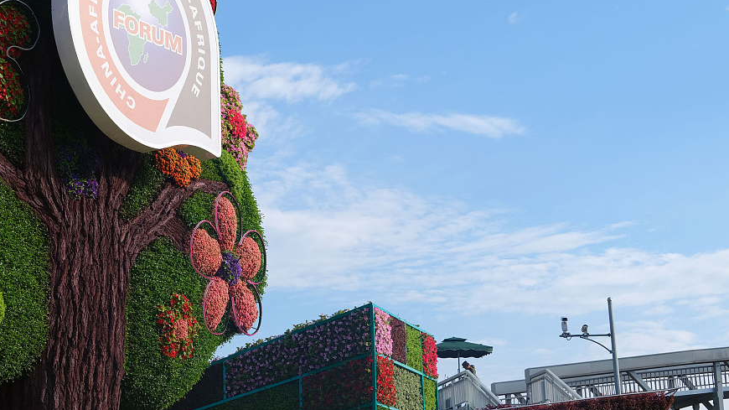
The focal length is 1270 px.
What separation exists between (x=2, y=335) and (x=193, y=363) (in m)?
3.85

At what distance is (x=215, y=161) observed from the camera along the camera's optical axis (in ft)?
60.0

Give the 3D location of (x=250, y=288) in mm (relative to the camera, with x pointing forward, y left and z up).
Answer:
(18843, 1694, -1246)

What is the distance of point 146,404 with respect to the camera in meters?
16.8

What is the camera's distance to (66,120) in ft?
50.2

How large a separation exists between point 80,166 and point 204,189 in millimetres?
2772

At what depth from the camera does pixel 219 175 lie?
60.1 ft

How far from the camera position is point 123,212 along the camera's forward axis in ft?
53.1

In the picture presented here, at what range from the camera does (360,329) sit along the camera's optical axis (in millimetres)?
18919

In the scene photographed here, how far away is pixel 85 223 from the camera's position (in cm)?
1536

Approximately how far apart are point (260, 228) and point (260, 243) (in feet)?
0.82

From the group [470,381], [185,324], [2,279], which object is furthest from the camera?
[470,381]

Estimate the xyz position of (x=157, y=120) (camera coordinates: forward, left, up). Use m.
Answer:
(15.98, 2.63, 1.08)

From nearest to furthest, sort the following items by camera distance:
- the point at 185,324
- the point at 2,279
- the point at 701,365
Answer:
the point at 2,279 < the point at 185,324 < the point at 701,365

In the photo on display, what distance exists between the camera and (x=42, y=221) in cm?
1478

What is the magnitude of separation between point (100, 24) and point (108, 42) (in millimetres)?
233

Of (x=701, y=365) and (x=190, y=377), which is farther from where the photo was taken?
(x=701, y=365)

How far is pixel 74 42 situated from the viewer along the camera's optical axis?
47.6 feet

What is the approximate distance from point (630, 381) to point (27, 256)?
118 ft

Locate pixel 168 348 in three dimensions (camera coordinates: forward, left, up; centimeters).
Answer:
(1657, 258, -189)

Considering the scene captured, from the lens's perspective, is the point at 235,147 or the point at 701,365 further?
the point at 701,365

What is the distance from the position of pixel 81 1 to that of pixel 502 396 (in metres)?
24.5

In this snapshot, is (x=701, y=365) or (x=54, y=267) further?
(x=701, y=365)
